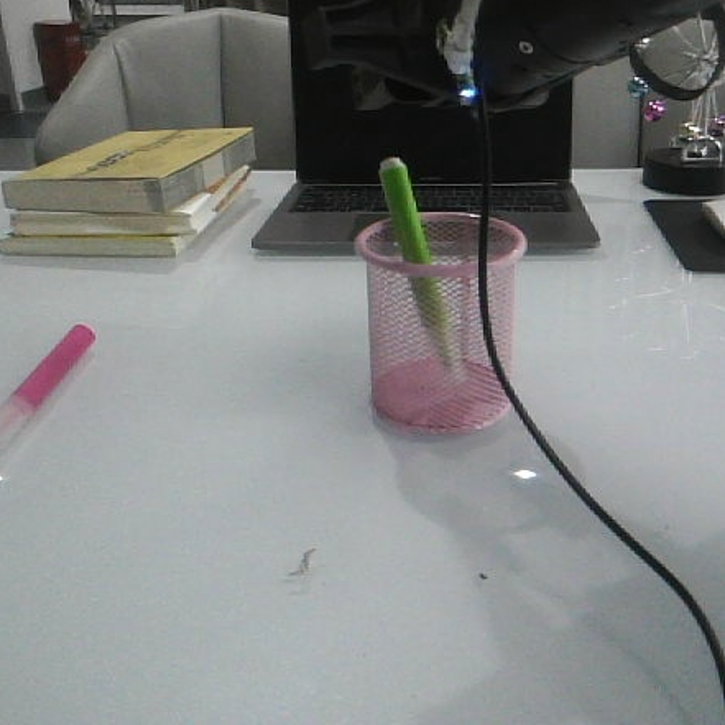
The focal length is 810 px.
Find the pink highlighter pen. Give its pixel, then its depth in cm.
(43, 383), 46.3 cm
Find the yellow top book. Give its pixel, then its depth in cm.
(78, 173), 72.6 cm
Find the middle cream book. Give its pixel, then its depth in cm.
(186, 216), 69.8 cm
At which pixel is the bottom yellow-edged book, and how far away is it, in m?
(12, 244), 0.697 m
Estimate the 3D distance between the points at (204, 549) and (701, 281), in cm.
43.6
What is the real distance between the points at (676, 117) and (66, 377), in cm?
88.9
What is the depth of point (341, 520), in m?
0.38
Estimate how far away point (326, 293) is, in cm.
62.6
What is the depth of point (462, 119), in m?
0.87
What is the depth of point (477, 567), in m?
0.35
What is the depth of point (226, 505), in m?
0.39
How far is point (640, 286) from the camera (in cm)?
63.3
